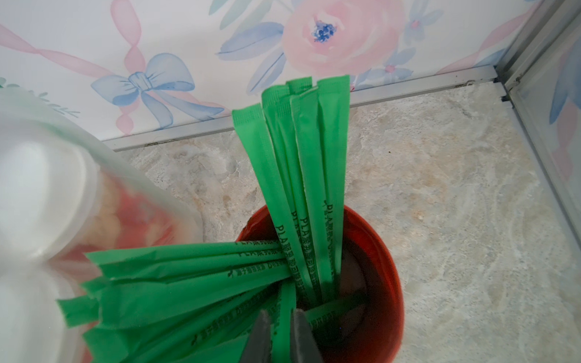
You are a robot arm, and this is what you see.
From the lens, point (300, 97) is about 10.7 cm away.
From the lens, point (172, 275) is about 11.3 cm away.
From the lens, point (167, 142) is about 38.8 cm away.
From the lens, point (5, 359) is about 12.0 cm away.
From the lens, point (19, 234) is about 15.1 cm away.
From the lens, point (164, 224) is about 25.4 cm away.
